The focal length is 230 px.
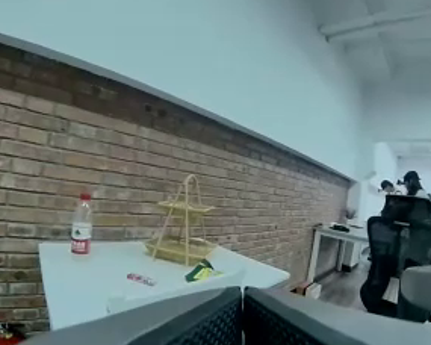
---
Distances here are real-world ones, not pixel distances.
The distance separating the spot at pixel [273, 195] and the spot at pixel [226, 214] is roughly 0.50 metres.
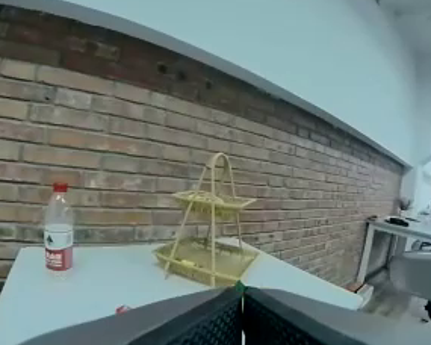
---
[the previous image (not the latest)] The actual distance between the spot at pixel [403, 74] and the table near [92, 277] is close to 4.04 metres.
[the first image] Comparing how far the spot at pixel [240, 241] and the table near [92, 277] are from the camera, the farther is the spot at pixel [240, 241].
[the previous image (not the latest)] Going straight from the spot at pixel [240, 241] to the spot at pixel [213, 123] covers 0.80 metres.
